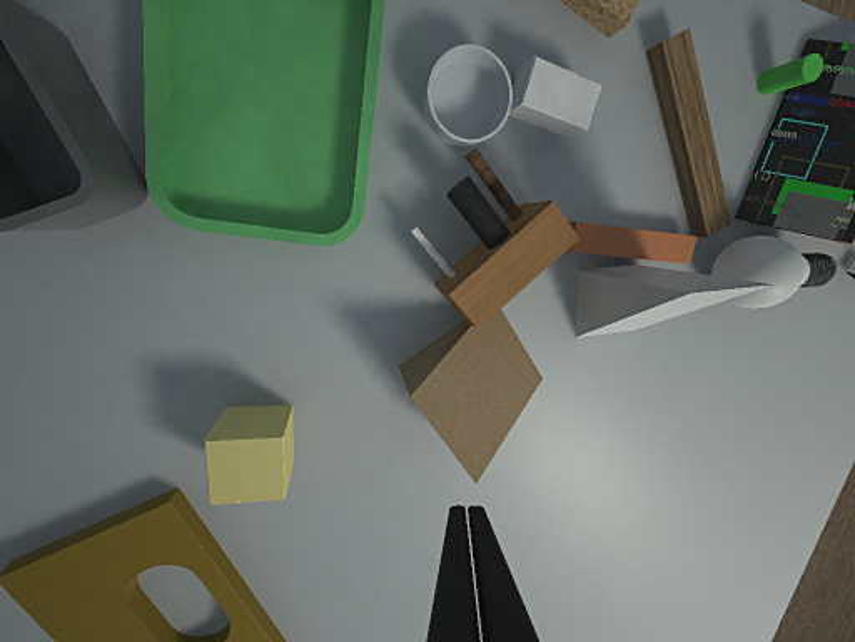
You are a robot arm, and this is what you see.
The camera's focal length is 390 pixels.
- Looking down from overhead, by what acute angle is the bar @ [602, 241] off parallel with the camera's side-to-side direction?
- around 6 deg
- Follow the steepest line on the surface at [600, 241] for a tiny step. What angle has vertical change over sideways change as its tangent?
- around 0 deg
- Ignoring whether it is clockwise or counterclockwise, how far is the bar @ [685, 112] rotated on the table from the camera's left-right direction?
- around 64 deg
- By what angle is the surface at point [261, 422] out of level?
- around 90 deg
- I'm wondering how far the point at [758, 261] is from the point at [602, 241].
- around 4.2 inches
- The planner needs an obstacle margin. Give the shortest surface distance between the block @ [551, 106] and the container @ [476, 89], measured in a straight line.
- around 0.2 inches
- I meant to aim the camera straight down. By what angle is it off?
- around 18 deg
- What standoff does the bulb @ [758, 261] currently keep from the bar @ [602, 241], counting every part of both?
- around 0.8 inches
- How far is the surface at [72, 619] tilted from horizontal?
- around 0 deg
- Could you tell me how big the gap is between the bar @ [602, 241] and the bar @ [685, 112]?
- around 0.3 inches
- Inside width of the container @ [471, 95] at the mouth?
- around 1.8 inches
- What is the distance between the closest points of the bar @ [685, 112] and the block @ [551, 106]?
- around 2.1 inches
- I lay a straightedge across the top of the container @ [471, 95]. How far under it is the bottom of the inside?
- around 0.7 inches
